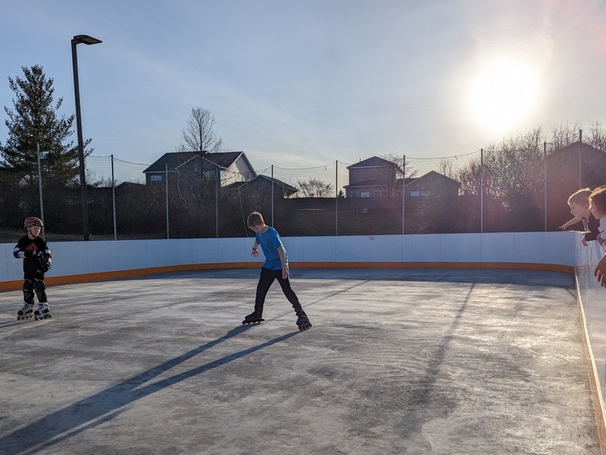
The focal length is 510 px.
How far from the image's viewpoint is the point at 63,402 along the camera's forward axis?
456cm

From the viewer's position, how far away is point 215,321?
8372 millimetres

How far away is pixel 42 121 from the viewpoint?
111 ft

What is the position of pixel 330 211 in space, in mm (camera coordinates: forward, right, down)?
(22985, 1245, -730)

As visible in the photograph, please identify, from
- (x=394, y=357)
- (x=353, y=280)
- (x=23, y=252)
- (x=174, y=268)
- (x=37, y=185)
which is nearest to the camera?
(x=394, y=357)

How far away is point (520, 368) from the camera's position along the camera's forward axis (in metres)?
5.29

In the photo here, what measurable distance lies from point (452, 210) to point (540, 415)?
18.9 meters

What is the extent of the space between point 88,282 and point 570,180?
1734cm

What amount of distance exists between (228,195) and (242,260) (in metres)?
3.55

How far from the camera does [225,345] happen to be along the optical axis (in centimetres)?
659

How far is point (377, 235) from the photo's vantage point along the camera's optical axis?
20.6 m

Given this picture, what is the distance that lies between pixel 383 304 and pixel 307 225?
1402cm

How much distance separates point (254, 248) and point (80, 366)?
10.6 feet

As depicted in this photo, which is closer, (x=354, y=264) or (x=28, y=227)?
(x=28, y=227)

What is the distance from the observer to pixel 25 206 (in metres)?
24.9

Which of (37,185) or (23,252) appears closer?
(23,252)

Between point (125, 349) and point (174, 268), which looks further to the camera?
point (174, 268)

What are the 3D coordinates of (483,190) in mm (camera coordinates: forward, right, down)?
(20699, 7334, -1486)

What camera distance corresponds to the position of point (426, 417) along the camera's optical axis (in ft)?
12.9

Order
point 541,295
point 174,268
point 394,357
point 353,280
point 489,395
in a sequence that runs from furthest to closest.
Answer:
point 174,268 > point 353,280 > point 541,295 > point 394,357 > point 489,395

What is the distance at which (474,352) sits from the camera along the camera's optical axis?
5.98 meters

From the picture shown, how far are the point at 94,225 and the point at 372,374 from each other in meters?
21.1

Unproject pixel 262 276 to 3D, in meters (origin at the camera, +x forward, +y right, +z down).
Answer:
(7.88, -0.62, 0.75)
